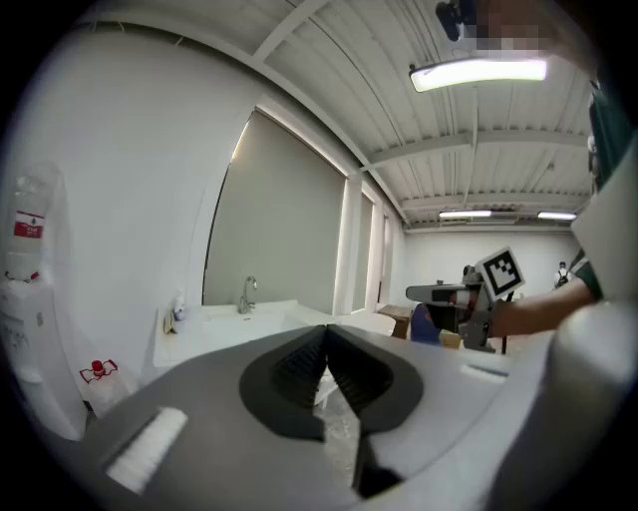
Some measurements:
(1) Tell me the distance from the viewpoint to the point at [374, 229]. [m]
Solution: About 2.699 m
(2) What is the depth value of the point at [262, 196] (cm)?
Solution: About 116.6 cm
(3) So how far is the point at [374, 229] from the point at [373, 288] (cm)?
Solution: About 110.8 cm
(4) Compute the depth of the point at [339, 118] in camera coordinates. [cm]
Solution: About 134.7 cm
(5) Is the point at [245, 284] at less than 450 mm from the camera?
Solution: No
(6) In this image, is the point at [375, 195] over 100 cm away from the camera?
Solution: Yes
